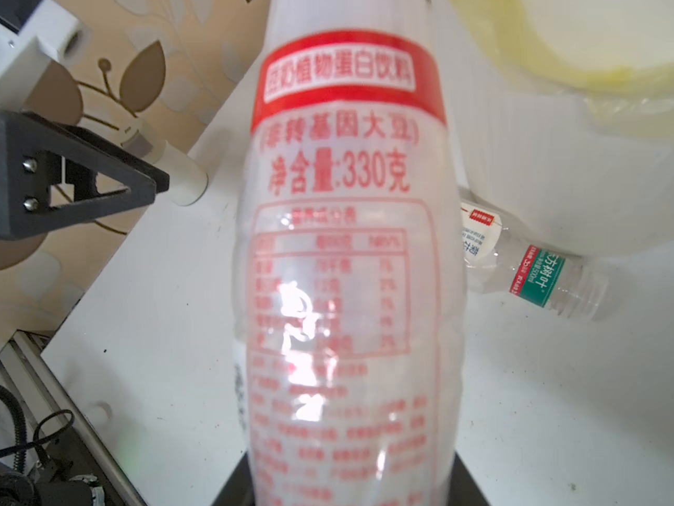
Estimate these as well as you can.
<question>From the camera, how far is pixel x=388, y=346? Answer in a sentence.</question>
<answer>In this image, the depth of pixel x=388, y=346 is roughly 0.061 m.</answer>
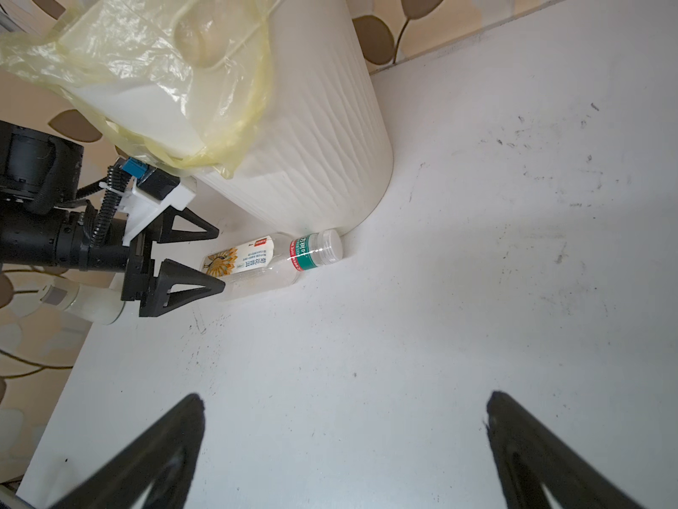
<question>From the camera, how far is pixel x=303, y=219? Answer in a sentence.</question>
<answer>In this image, the depth of pixel x=303, y=219 is roughly 0.351 m.</answer>
